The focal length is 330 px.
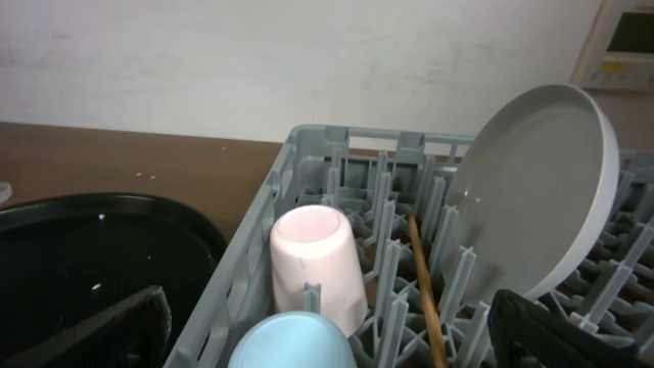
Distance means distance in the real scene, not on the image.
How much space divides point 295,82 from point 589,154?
0.46 metres

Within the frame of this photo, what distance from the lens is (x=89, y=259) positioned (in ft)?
1.12

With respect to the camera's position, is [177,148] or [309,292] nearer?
[309,292]

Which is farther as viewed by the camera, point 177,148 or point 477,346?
point 177,148

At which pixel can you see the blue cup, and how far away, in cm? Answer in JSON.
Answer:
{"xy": [291, 346], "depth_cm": 15.2}

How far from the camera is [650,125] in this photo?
0.55 m

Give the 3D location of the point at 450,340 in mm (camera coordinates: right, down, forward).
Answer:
(99, 124, 259)

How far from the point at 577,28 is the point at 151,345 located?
655 millimetres

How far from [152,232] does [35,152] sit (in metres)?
0.36

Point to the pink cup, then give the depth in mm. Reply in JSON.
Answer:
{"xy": [318, 257], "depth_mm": 214}

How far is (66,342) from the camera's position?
63mm

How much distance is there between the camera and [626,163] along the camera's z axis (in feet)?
1.33

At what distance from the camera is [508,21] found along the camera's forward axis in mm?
502

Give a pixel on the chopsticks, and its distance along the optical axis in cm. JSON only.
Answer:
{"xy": [424, 281], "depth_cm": 29.8}

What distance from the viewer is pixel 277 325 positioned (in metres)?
0.16

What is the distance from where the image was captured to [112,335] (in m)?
0.07

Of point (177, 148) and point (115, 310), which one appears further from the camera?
point (177, 148)

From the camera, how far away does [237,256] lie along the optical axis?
0.21 metres

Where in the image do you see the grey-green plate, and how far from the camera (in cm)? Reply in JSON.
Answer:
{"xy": [536, 194], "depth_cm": 25.3}

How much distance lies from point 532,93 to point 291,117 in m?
0.41

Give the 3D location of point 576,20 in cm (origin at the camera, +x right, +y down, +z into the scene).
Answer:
(37.9, -24.3, 49.2)
